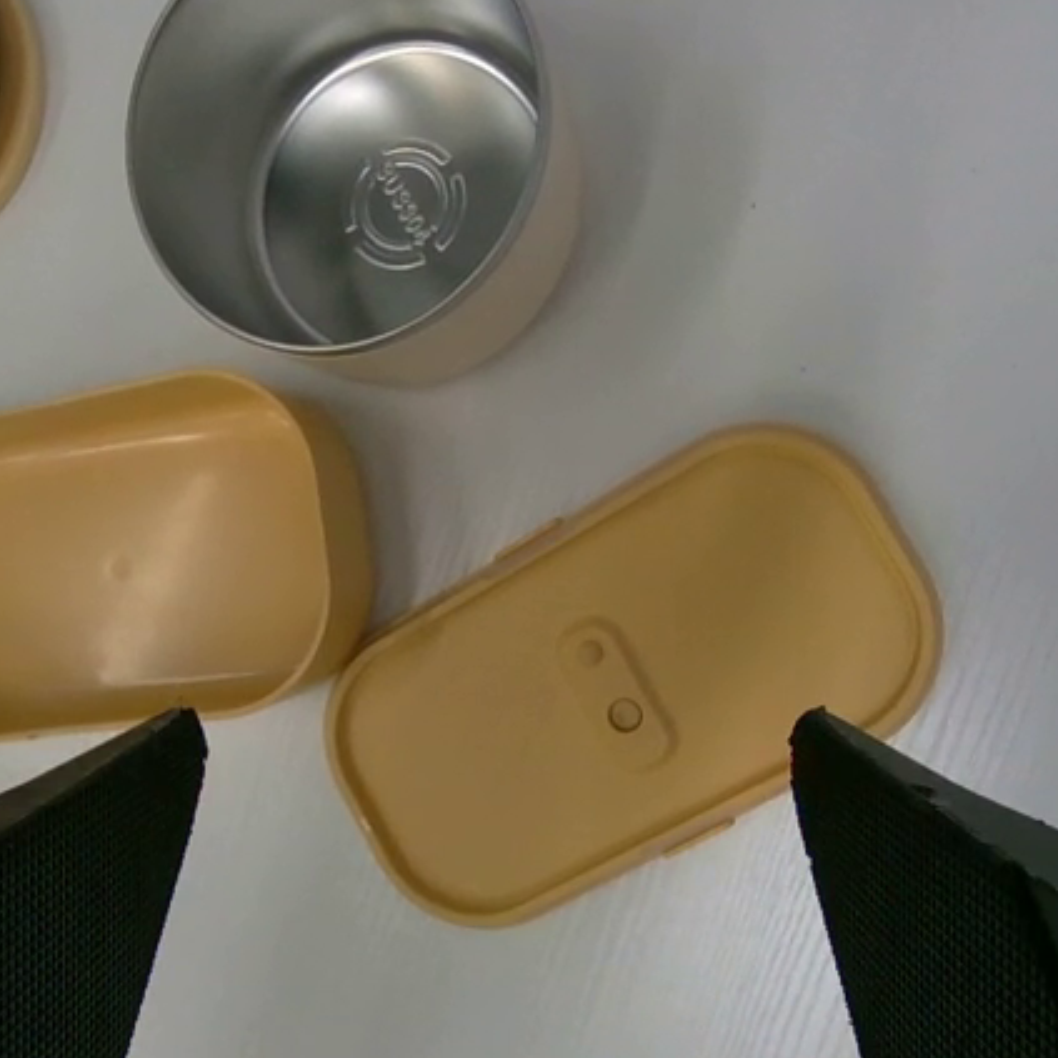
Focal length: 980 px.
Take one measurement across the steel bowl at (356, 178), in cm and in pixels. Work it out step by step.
True size ~ 12.0 cm
Opposite edges: (131, 183), (579, 183)
Size in pixels = 579 - 131 = 448 px
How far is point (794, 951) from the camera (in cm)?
28.8
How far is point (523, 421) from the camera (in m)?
0.301
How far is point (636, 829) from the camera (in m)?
0.290
